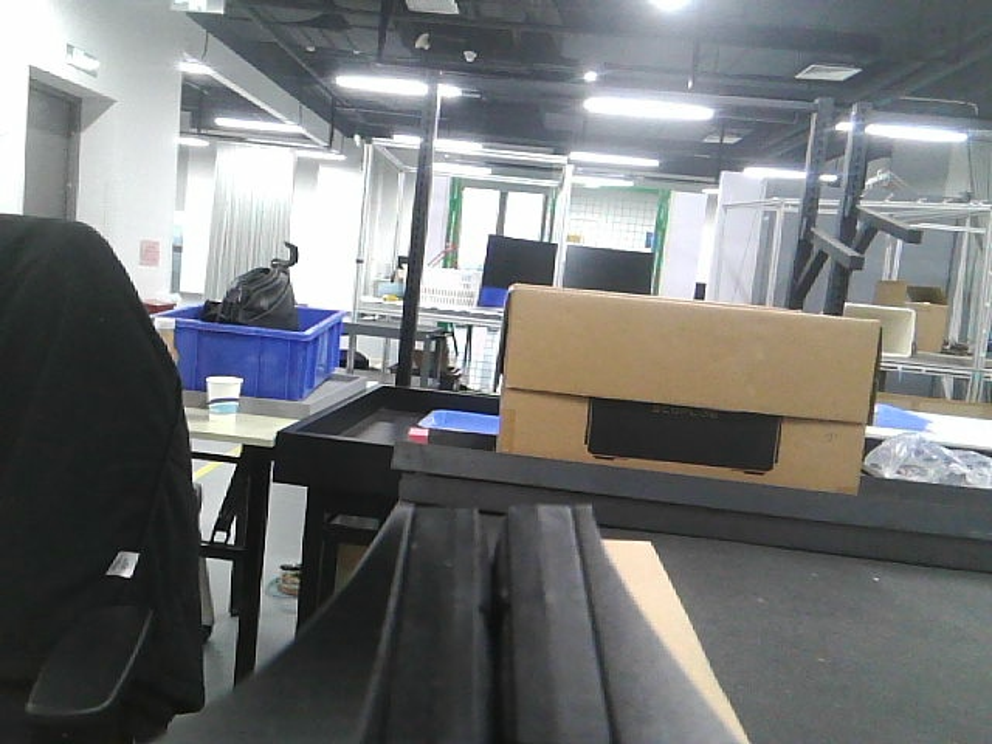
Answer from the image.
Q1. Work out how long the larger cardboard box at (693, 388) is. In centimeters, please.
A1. around 46.5 cm

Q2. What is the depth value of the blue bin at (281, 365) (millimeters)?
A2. around 1666 mm

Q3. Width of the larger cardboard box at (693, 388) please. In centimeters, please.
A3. around 22.2 cm

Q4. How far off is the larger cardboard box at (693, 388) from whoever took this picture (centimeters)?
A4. around 98.1 cm

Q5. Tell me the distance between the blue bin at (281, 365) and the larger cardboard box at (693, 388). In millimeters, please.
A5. around 981 mm

